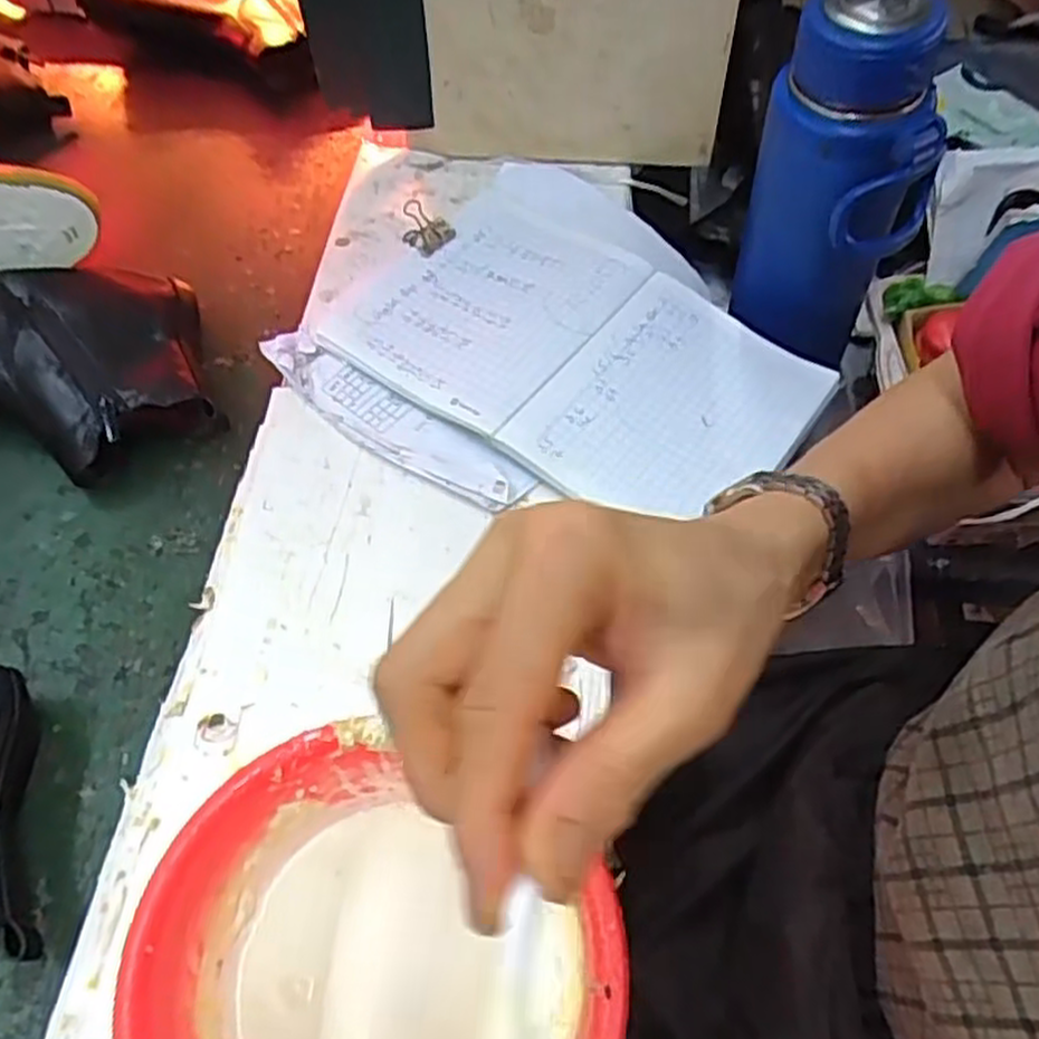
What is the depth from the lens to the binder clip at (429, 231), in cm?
63.2
